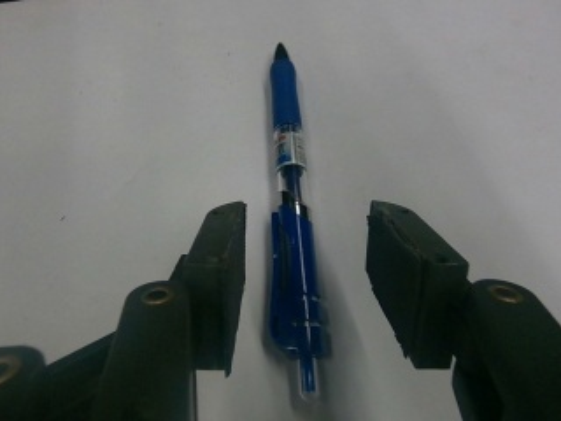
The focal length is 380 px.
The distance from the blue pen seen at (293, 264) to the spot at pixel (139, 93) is 0.113 metres.
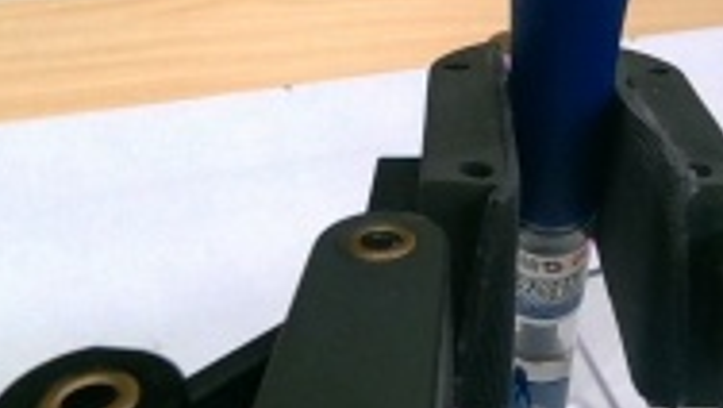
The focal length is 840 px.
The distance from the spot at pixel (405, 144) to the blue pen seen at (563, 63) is 0.287 metres.
